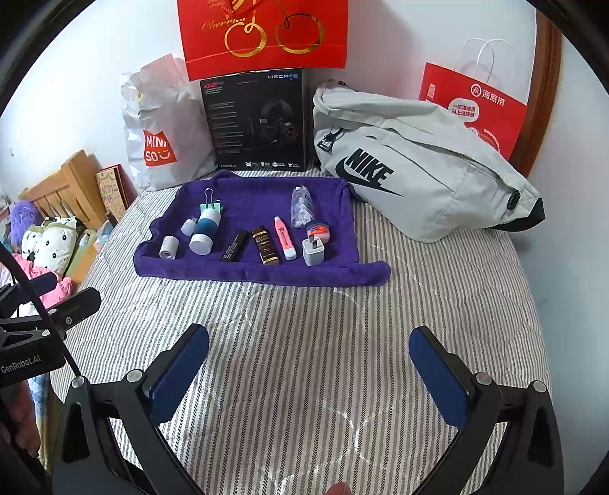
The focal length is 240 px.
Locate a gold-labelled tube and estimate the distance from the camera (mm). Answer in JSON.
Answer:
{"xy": [265, 244], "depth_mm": 350}

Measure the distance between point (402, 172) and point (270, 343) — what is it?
0.992 ft

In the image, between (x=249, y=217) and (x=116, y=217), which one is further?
(x=116, y=217)

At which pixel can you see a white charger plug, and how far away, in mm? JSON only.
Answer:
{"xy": [312, 251], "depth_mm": 316}

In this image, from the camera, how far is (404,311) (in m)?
0.286

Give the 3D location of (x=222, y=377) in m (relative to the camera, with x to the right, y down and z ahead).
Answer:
(-0.099, 0.152, 0.235)

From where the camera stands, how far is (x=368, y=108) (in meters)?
0.335

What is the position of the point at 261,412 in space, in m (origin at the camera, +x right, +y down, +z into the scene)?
(-0.048, 0.180, 0.209)

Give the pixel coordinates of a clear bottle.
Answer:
(302, 205)

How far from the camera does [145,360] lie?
241 mm

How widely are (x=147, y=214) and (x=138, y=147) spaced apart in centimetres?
16.2

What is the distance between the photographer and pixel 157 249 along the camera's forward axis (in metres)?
0.341

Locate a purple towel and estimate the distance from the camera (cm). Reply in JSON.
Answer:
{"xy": [243, 274], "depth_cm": 30.3}

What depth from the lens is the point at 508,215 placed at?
276mm

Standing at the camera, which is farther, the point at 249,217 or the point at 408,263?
the point at 249,217

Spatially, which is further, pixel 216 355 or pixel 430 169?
pixel 430 169

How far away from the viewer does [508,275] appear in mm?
310

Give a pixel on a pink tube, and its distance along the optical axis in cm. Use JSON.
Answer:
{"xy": [284, 237], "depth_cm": 35.5}

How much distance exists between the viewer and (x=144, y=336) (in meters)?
0.263

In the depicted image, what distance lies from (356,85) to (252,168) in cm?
30.2

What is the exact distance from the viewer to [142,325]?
0.278m

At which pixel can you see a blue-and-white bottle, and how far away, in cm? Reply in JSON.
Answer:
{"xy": [205, 230], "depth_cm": 34.7}

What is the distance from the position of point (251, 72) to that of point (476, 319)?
0.561m
